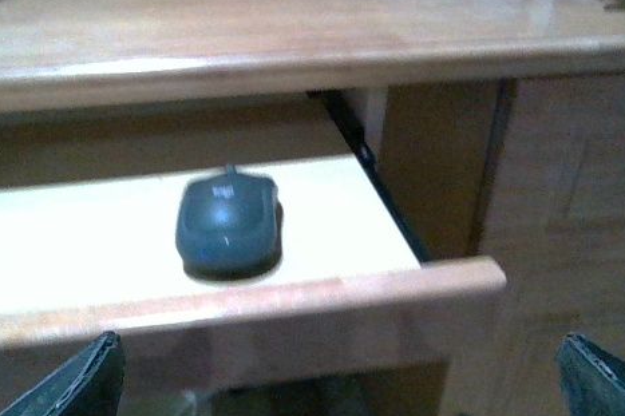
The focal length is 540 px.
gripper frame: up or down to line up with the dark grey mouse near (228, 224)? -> For pointing at the dark grey mouse near (228, 224), the required vertical shift in the gripper's own frame is down.
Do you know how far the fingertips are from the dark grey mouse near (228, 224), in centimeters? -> The fingertips are 18.2 cm from the dark grey mouse near (228, 224).
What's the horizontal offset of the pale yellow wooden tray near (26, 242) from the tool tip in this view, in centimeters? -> Around 16.9 cm left.
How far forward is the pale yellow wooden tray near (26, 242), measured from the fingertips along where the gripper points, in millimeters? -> 198 mm or so.
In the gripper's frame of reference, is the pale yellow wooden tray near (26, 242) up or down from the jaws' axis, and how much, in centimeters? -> In the tool frame, the vertical correction needed to align with the pale yellow wooden tray near (26, 242) is 9.5 cm down.
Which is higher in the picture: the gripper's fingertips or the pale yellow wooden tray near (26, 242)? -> In the picture, the pale yellow wooden tray near (26, 242) appears higher than the gripper's fingertips.
